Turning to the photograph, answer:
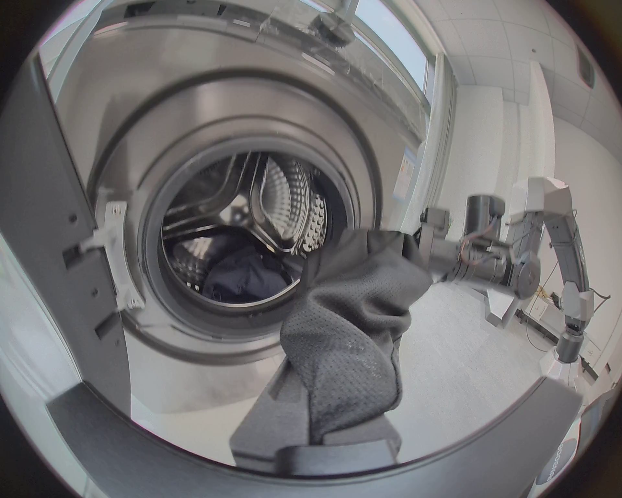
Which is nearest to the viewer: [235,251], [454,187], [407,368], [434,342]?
[235,251]

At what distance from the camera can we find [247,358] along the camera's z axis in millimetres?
281

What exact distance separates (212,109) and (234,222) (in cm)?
34.9

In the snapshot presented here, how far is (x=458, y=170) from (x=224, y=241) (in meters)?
2.583

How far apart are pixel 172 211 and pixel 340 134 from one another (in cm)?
42.8

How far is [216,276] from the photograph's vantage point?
381mm

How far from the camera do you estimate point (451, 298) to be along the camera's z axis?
1.342m

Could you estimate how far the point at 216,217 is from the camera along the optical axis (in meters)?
0.412

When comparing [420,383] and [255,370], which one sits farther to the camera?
[420,383]

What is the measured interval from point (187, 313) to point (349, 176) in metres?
0.312

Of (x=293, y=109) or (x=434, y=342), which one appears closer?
(x=293, y=109)

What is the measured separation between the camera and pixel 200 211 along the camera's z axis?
0.386m

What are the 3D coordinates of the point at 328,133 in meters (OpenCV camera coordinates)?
(0.024, -0.154, 0.198)

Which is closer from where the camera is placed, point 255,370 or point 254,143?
point 254,143

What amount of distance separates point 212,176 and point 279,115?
30.0 cm

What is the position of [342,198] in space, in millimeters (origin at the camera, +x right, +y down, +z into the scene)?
(48, -76, 250)

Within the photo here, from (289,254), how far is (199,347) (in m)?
0.425

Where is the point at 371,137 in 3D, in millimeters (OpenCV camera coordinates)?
(95, -173, 225)

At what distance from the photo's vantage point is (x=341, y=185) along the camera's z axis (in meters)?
0.238

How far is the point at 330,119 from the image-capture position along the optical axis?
188 millimetres

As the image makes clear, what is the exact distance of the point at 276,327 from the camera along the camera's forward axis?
0.296 m

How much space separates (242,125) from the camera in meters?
0.143

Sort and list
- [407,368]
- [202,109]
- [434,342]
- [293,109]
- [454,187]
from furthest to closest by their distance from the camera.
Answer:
[454,187]
[434,342]
[407,368]
[293,109]
[202,109]
